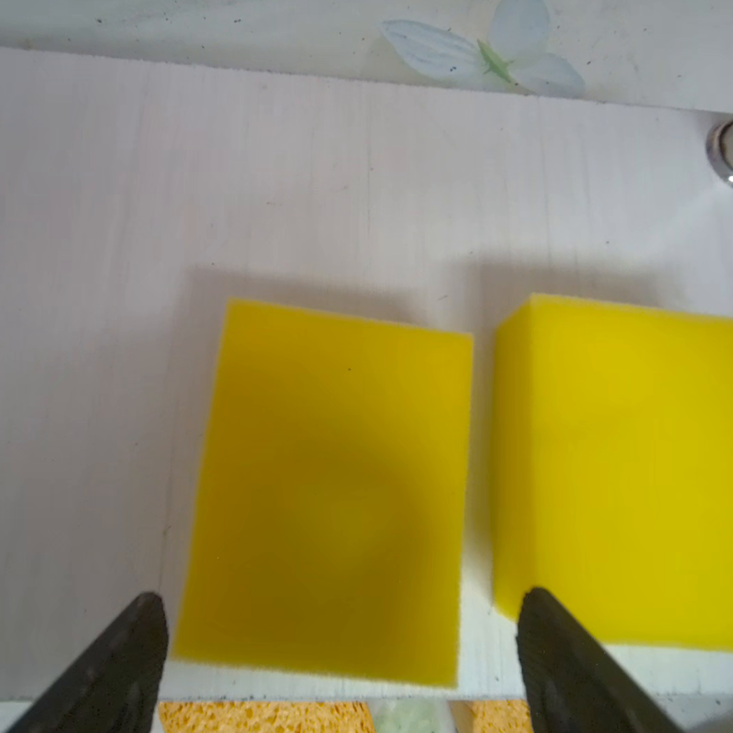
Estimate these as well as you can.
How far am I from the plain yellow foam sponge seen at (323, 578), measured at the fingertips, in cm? 2.3 cm
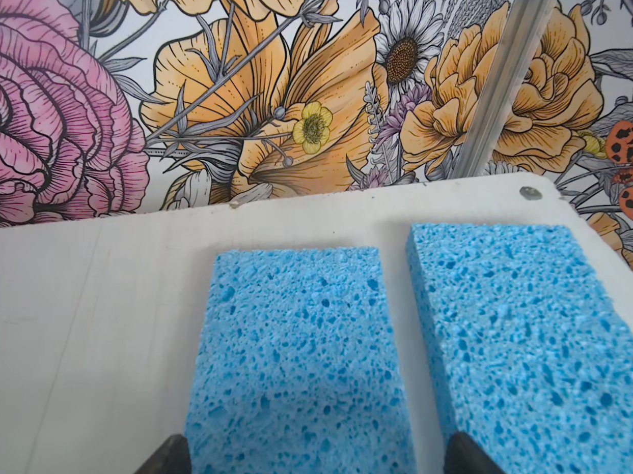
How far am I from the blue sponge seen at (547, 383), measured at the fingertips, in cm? 8.4 cm
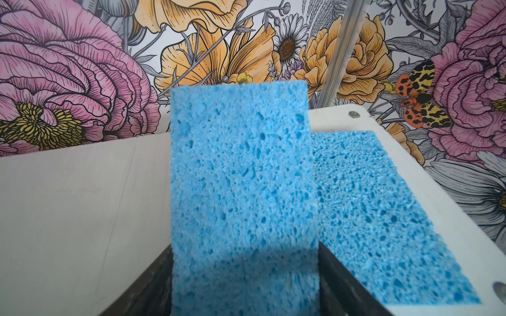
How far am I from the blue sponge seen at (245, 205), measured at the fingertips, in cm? 3.0 cm
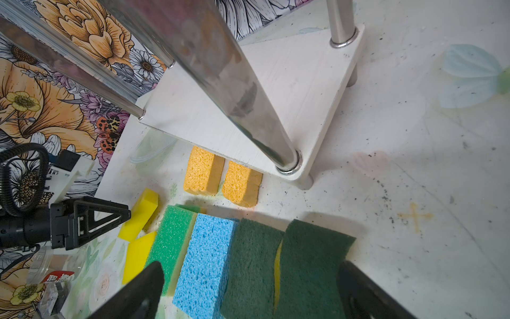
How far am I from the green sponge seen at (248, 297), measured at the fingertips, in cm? 14.3 cm
